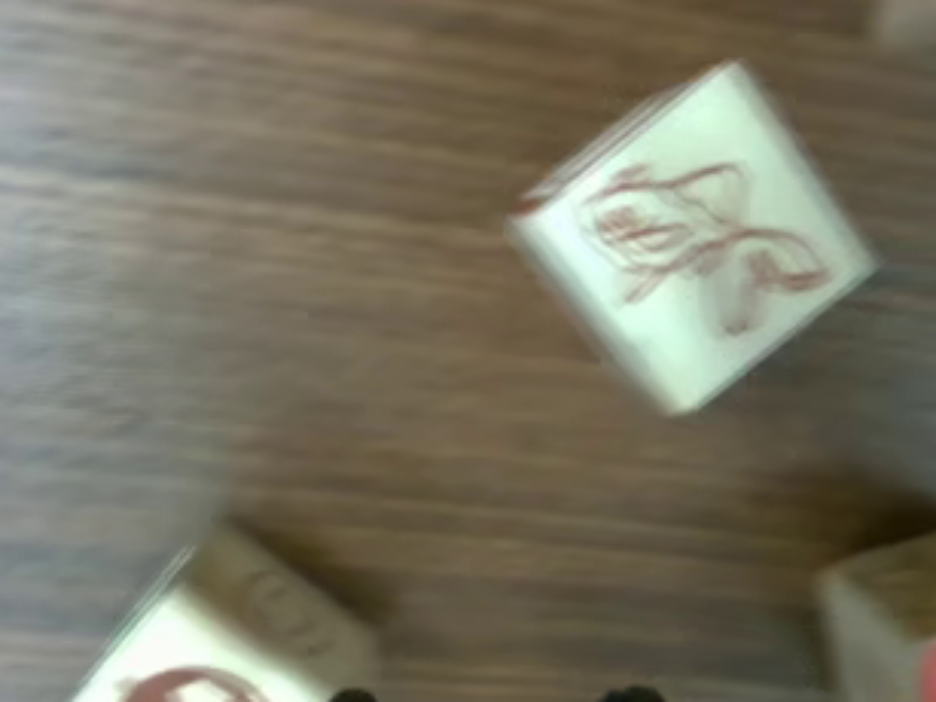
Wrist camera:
viewer distance to the cube at (696,248) (inches):
4.6
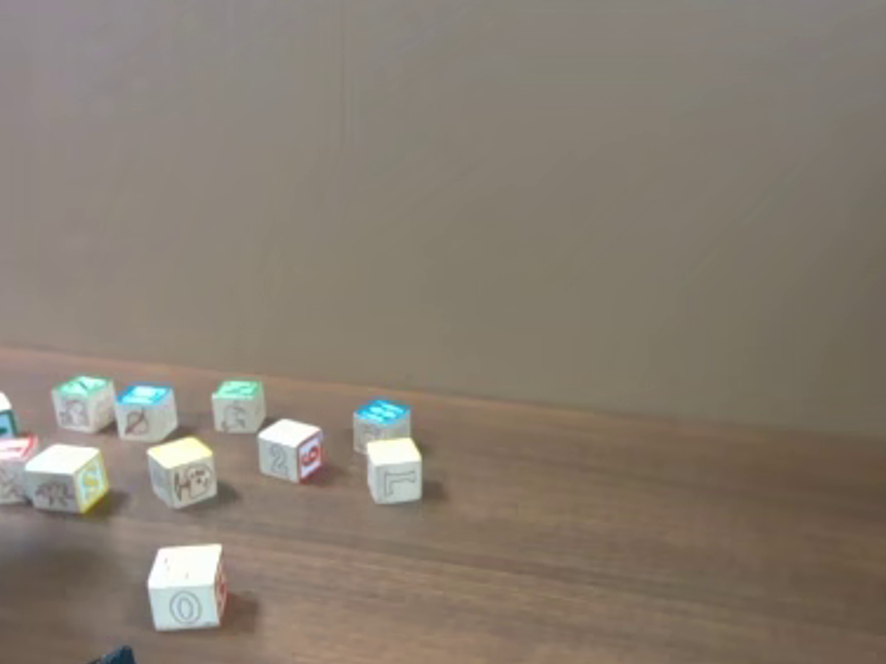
viewer distance to the pale cube at (184,582) (inches):
14.1
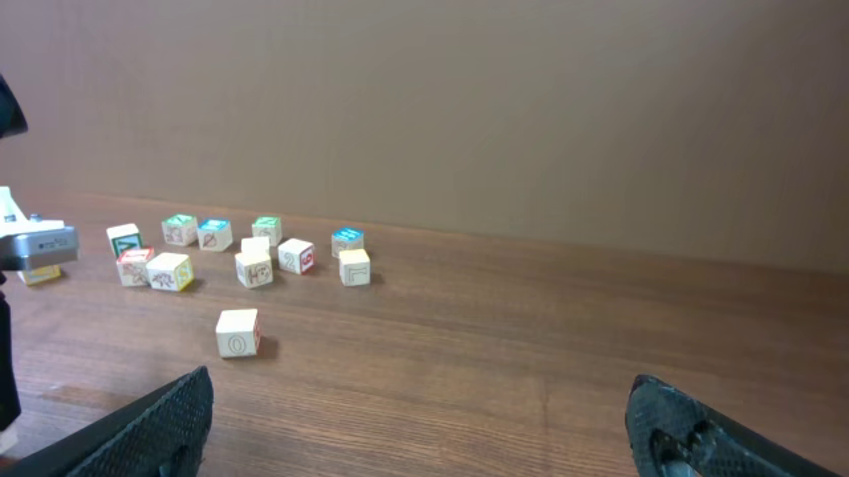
viewer distance to the oval-marked cube at (169,272) (inches):
17.5
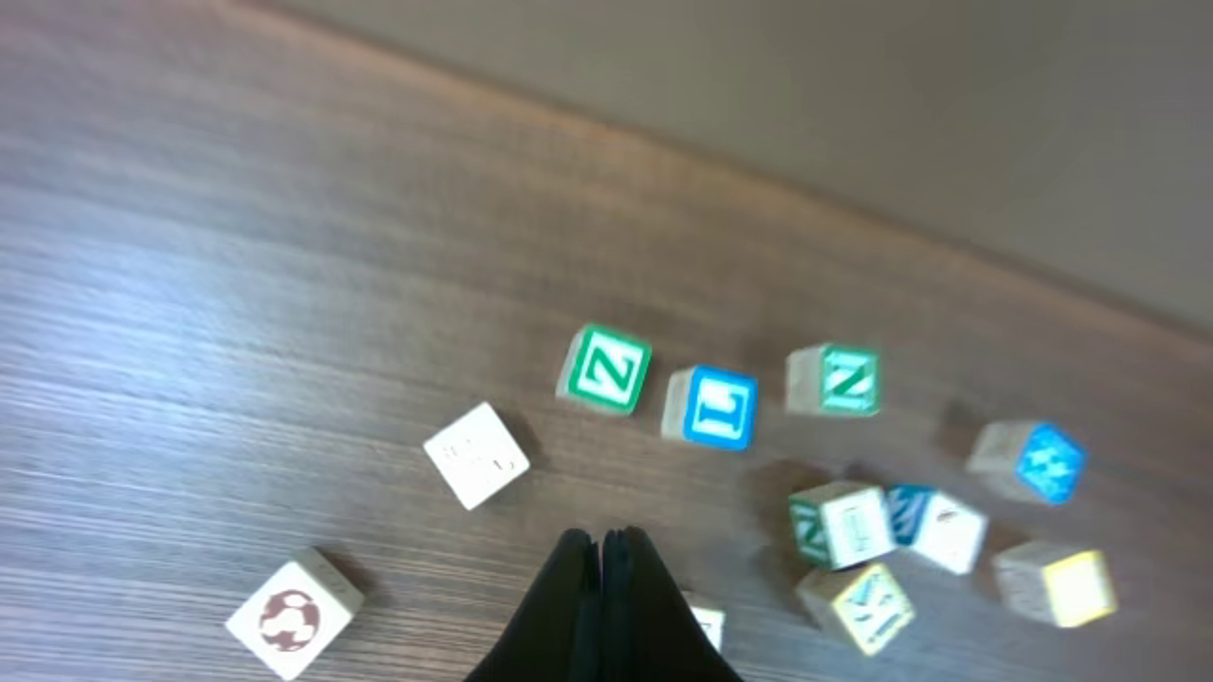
viewer distance to the pale wooden cube at (857,603) (inches):
10.4
